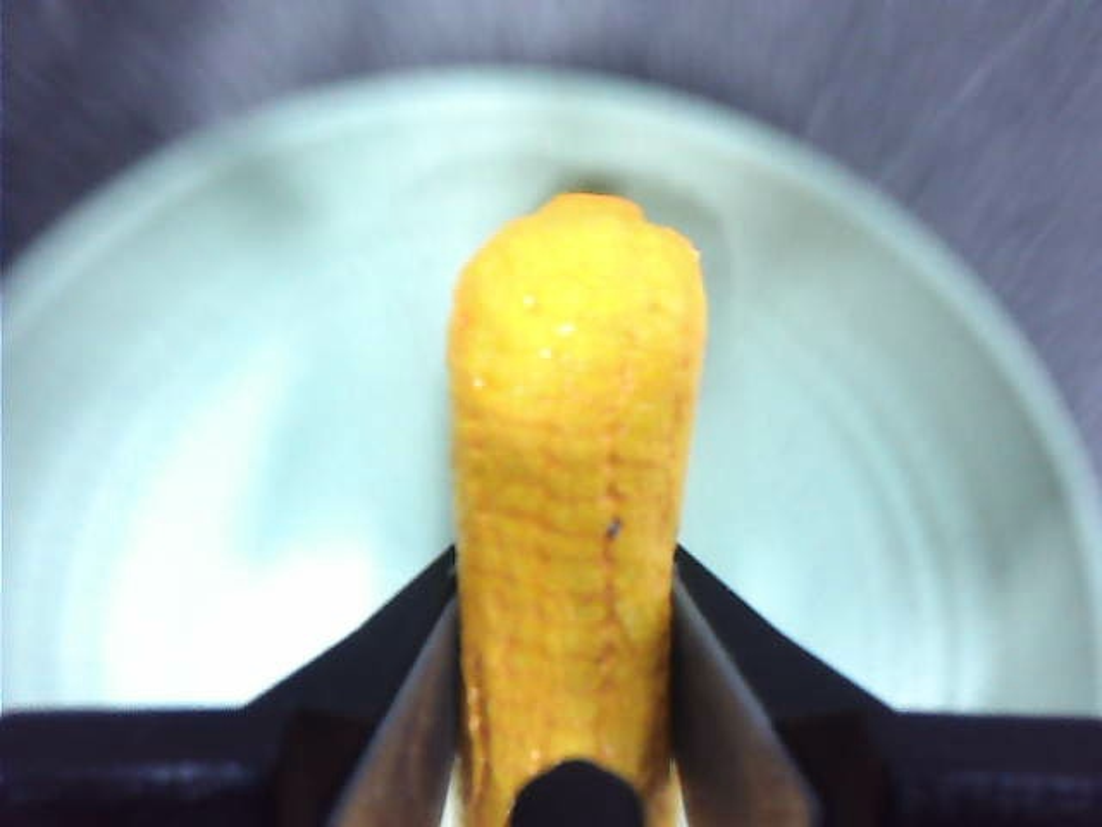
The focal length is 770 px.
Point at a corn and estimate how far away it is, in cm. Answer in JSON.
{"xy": [575, 502], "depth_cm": 10.1}
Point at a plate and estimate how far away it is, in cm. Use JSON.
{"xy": [205, 433], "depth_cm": 14.2}
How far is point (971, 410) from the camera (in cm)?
13.8
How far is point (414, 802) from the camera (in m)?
0.09
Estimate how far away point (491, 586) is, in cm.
10.6
